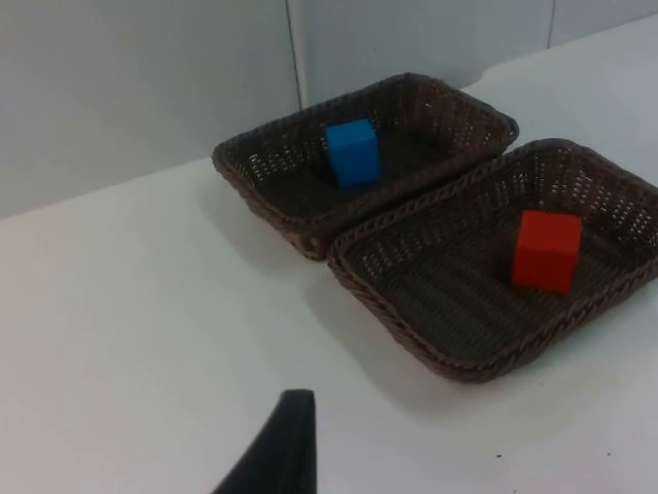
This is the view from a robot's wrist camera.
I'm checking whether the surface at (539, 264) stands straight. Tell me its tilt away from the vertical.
Roughly 2°.
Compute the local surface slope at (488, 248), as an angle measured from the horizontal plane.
Roughly 0°.
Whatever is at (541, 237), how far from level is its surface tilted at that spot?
Roughly 1°.
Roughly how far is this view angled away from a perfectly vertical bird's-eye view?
Roughly 49°.
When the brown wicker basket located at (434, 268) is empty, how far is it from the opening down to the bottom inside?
Roughly 0.052 m.
